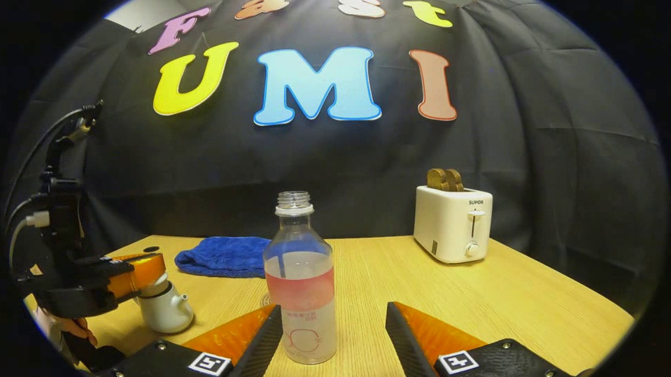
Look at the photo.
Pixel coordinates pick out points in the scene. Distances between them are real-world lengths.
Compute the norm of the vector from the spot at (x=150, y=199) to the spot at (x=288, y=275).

roughly 30.6 inches

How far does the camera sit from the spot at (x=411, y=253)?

roughly 18.7 inches

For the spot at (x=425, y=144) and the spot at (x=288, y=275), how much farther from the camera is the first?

roughly 18.3 inches

